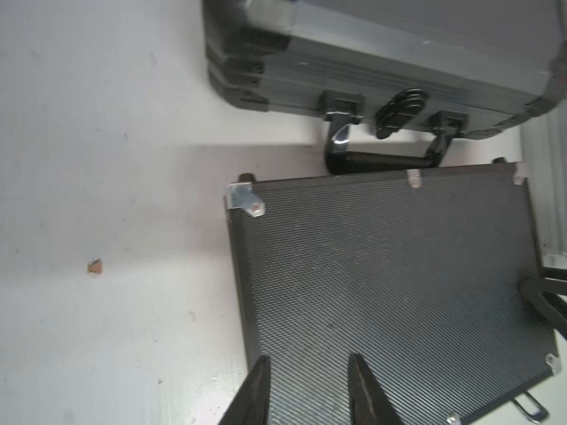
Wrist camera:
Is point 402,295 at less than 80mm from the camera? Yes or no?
no

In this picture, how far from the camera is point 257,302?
152mm

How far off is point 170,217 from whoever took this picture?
192mm

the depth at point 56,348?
164mm

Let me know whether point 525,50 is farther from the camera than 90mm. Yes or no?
yes

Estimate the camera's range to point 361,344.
170mm

